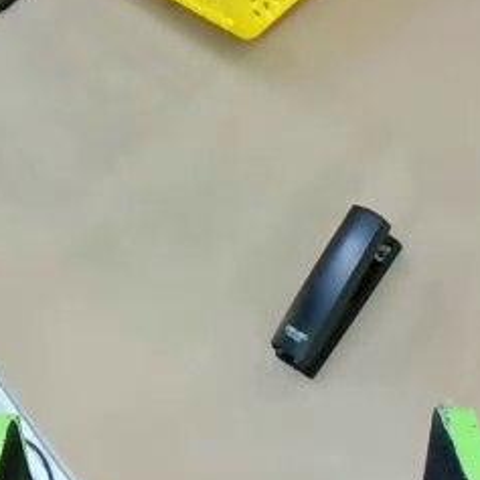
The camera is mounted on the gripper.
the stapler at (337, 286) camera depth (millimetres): 480
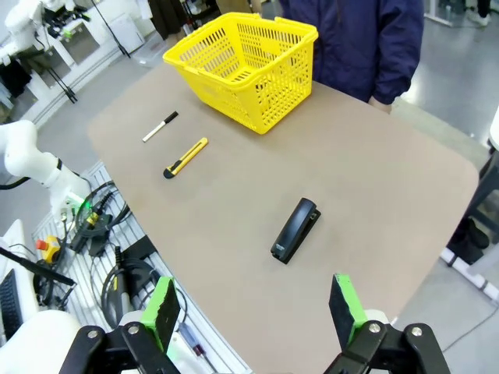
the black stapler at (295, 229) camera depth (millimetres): 481
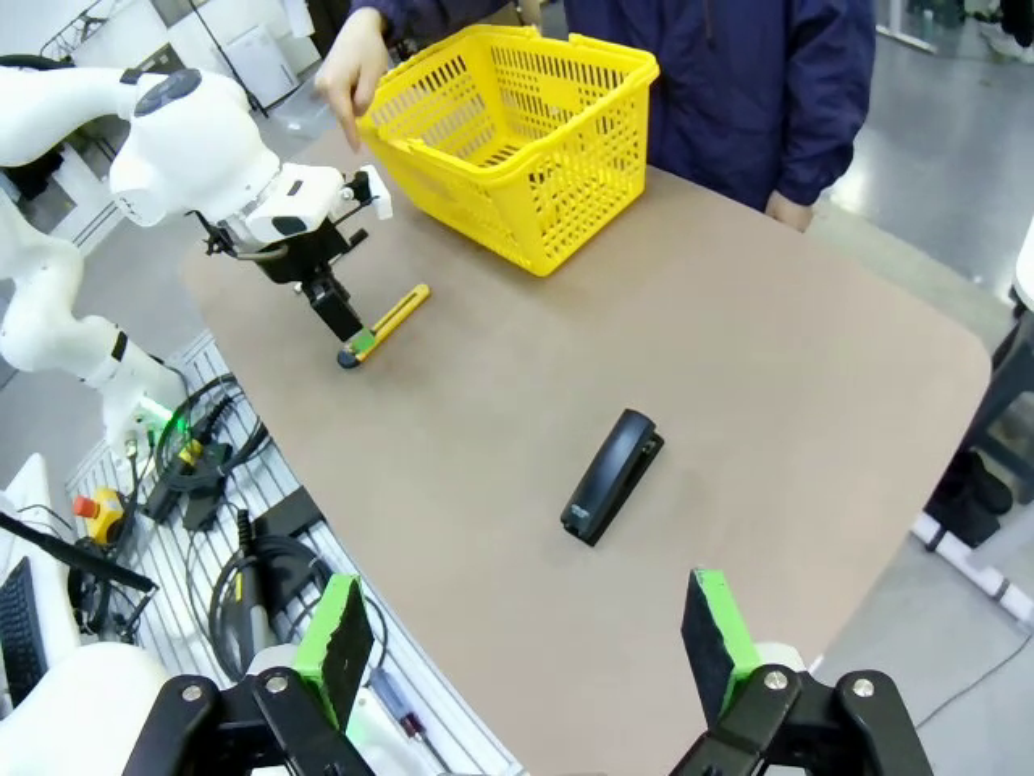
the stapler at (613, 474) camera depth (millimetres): 480
